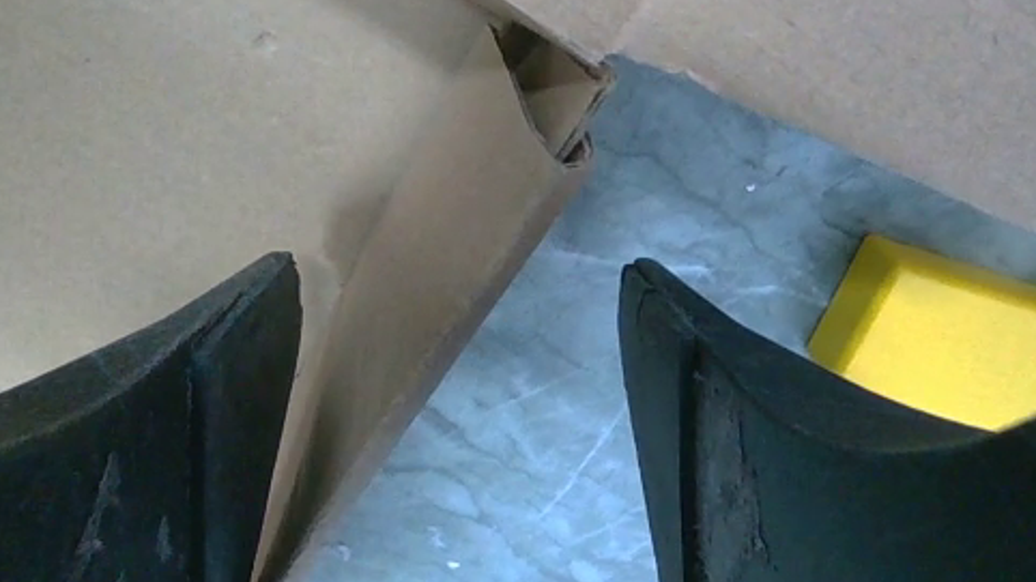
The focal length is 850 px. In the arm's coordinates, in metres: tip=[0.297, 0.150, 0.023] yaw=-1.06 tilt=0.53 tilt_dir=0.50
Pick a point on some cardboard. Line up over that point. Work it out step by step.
Cardboard: at (102, 69)
Going straight down, the gripper lands at: (476, 231)
Gap right in the picture ~ -0.066 m
Gap up in the picture ~ 0.032 m
Picture right, in the arm's axes = (cos(yaw), sin(yaw)) = (cos(-1.06), sin(-1.06)) = (0.489, -0.872)
Picture up, in the arm's axes = (-sin(yaw), cos(yaw)) = (0.872, 0.489)
Move = gap right * picture right + gap up * picture up = -0.066 * (0.489, -0.872) + 0.032 * (0.872, 0.489) = (-0.004, 0.073) m
Target = tip + move = (0.297, 0.150) + (-0.004, 0.073) = (0.293, 0.223) m
Length of the move = sqrt((-0.004)**2 + 0.073**2) = 0.073 m
Lined up already (within 0.02 m)? 0.073 >= 0.02, so no
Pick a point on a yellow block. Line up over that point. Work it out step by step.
Yellow block: at (972, 346)
Going straight down, the gripper lands at: (476, 231)
Gap right in the picture ~ 0.094 m
Gap up in the picture ~ -0.018 m
Picture right, in the arm's axes = (cos(yaw), sin(yaw)) = (cos(-1.06), sin(-1.06)) = (0.489, -0.872)
Picture up, in the arm's axes = (-sin(yaw), cos(yaw)) = (0.872, 0.489)
Move = gap right * picture right + gap up * picture up = 0.094 * (0.489, -0.872) + (-0.018) * (0.872, 0.489) = (0.030, -0.091) m
Target = tip + move = (0.297, 0.150) + (0.030, -0.091) = (0.327, 0.059) m
Length of the move = sqrt(0.030**2 + (-0.091)**2) = 0.096 m
Lined up already (within 0.02 m)? 0.096 >= 0.02, so no
